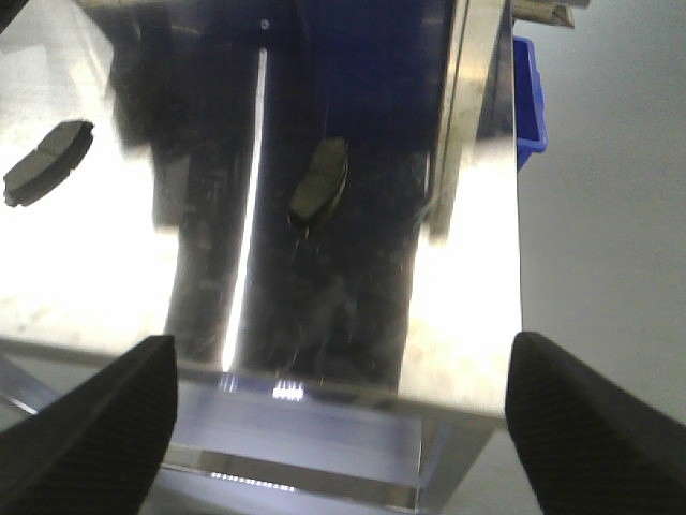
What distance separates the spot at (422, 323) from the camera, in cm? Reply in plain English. The estimated depth of the spot at (422, 323) from the camera is 41.1 cm.
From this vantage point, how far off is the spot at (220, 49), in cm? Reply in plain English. The photo places the spot at (220, 49) at a depth of 61.3 cm.
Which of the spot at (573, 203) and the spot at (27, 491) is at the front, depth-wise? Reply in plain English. For the spot at (573, 203) versus the spot at (27, 491), closer to the camera is the spot at (27, 491).
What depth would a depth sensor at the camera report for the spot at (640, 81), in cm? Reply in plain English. The camera sees the spot at (640, 81) at a depth of 173.7 cm.
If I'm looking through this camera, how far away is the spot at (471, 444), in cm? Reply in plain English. The spot at (471, 444) has a depth from the camera of 50.8 cm.
